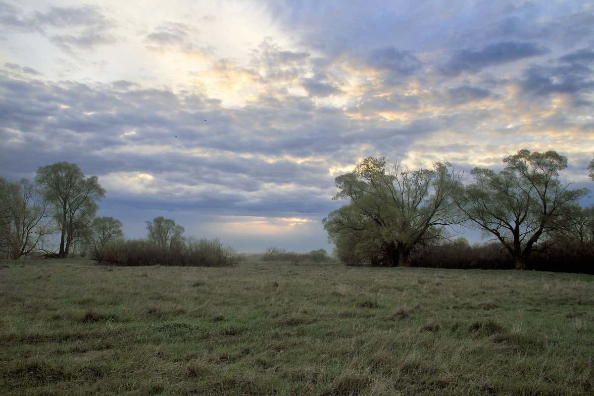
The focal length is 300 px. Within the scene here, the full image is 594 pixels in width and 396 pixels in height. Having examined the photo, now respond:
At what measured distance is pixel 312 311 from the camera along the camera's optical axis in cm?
846

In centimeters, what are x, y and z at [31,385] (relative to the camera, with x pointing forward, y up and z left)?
(382, -240, 339)

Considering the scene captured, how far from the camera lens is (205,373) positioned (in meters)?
4.31

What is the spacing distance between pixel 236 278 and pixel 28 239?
116ft

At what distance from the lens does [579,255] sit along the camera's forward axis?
1101 inches

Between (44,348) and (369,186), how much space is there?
112ft

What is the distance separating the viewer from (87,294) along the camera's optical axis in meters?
9.56

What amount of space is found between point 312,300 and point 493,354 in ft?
18.5

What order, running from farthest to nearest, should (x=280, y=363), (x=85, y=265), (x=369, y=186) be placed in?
(x=369, y=186)
(x=85, y=265)
(x=280, y=363)

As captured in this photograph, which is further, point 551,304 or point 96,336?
point 551,304

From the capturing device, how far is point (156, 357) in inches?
188

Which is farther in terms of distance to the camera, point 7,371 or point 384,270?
point 384,270

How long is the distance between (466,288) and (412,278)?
4331 mm

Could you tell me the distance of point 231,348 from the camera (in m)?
5.36

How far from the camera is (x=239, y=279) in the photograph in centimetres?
1509

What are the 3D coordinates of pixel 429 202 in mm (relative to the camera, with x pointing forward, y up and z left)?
(34094, -536, -15149)

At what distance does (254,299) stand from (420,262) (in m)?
32.7

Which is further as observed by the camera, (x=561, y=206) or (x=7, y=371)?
(x=561, y=206)

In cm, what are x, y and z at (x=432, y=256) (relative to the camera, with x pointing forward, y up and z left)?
(3734, -726, -1690)

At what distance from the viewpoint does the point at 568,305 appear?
33.3ft

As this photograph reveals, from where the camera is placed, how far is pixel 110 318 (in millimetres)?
6996

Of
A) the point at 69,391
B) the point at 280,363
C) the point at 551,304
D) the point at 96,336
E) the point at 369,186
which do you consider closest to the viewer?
the point at 69,391

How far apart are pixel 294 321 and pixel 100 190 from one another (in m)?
41.5
